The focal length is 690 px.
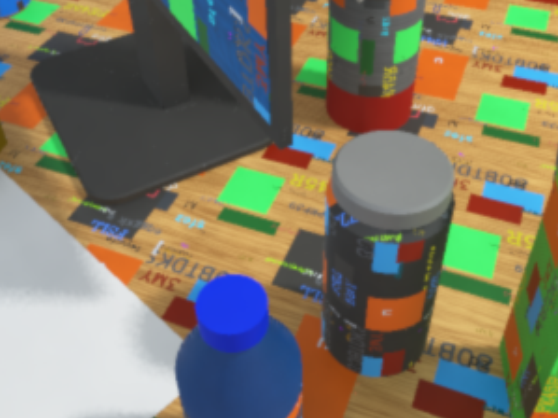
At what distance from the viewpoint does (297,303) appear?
0.472 m

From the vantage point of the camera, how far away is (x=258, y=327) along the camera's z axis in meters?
0.286

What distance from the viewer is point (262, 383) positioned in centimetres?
30.2

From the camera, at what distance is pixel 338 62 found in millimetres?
552

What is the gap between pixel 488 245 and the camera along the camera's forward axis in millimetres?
502

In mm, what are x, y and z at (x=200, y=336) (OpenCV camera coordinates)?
(-34, 54, 303)

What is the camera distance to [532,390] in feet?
1.219

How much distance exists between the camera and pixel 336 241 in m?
0.361

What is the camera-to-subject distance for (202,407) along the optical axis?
306mm

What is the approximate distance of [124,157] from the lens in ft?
1.839
